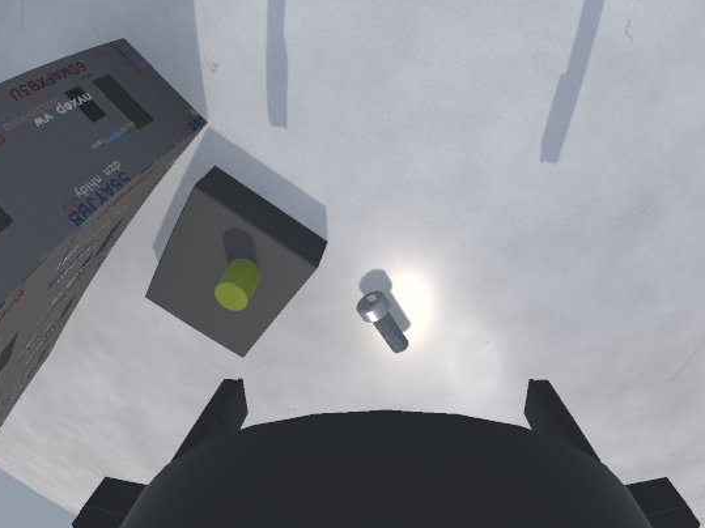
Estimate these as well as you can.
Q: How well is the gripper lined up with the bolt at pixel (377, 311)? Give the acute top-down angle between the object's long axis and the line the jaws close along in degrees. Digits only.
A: 62
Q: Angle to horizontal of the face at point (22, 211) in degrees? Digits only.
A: 90
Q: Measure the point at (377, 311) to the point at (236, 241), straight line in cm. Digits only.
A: 5.8
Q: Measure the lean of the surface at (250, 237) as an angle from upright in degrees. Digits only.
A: 90
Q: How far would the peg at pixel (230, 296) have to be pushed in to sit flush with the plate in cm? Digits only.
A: 1.4
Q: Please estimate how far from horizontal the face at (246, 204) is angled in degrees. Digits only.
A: 90
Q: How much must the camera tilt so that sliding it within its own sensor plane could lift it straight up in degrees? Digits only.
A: 54
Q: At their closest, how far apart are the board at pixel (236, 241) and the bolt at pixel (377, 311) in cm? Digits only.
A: 2.4
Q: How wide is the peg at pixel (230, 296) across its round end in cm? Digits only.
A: 1.2
